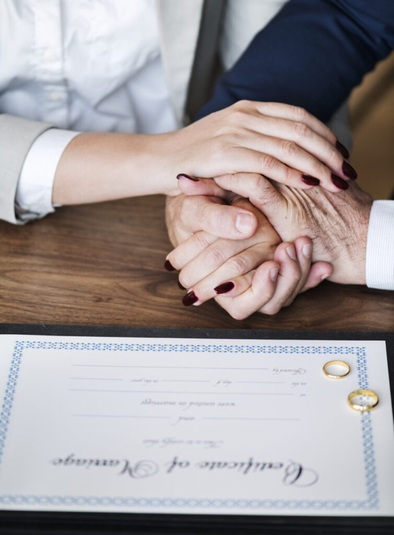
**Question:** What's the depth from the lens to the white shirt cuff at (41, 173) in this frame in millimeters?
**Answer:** About 663 millimetres.

